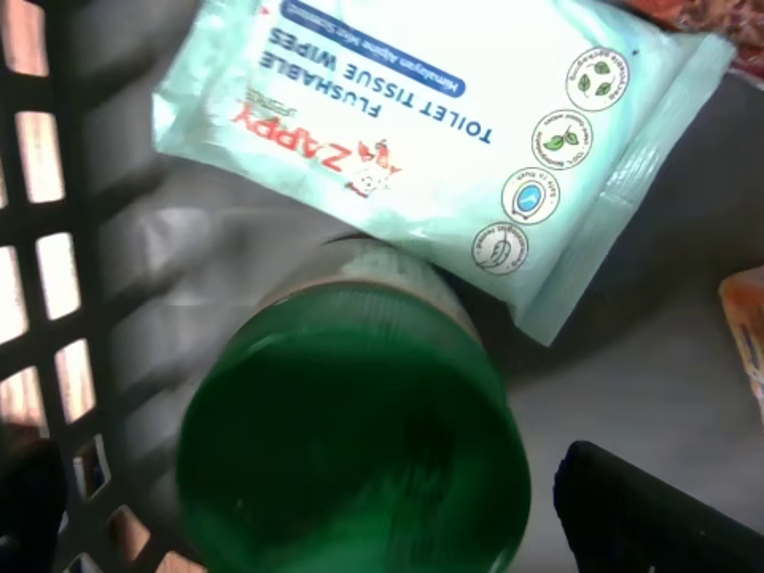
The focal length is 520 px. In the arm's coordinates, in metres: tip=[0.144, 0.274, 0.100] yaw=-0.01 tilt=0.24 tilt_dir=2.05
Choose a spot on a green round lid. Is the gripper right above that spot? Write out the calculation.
Green round lid: pixel (354, 468)
Going straight down, the gripper lands at: (301, 470)
Error right in the image ≈ 0.009 m
Error up in the image ≈ 0.002 m
Image right, in the arm's axes = (cos(yaw), sin(yaw)) = (cos(-0.01), sin(-0.01)) = (1.000, -0.010)
Image up, in the arm's axes = (-sin(yaw), cos(yaw)) = (0.010, 1.000)
Move = error right · image right + error up · image up = 0.009 · (1.000, -0.010) + 0.002 · (0.010, 1.000) = (0.009, 0.002) m
Target = tip + move = (0.144, 0.274) + (0.009, 0.002) = (0.153, 0.276) m
Distance to move = √(0.009² + 0.002²) = 0.009 m
Lined up (within 0.02 m)? 0.009 < 0.02, so yes
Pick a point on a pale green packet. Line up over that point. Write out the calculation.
Pale green packet: pixel (470, 124)
Going straight down, the gripper lands at: (301, 470)
Error right in the image ≈ 0.035 m
Error up in the image ≈ 0.064 m
Image right, in the arm's axes = (cos(yaw), sin(yaw)) = (cos(-0.01), sin(-0.01)) = (1.000, -0.010)
Image up, in the arm's axes = (-sin(yaw), cos(yaw)) = (0.010, 1.000)
Move = error right · image right + error up · image up = 0.035 · (1.000, -0.010) + 0.064 · (0.010, 1.000) = (0.036, 0.064) m
Target = tip + move = (0.144, 0.274) + (0.036, 0.064) = (0.180, 0.338) m
Distance to move = √(0.036² + 0.064²) = 0.073 m
Lined up before the move (within 0.02 m)? 0.073 ≥ 0.02, so no
